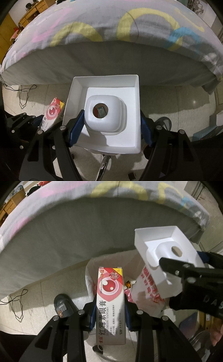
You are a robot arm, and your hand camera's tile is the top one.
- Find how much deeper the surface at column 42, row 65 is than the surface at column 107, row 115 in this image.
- 7.9cm.
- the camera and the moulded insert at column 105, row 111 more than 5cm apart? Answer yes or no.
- yes
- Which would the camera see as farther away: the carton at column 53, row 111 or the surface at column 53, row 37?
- The carton at column 53, row 111 is farther.
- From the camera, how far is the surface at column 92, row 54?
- Roughly 15.2cm from the viewpoint.
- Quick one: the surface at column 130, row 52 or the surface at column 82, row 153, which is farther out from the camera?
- The surface at column 82, row 153 lies farther out.
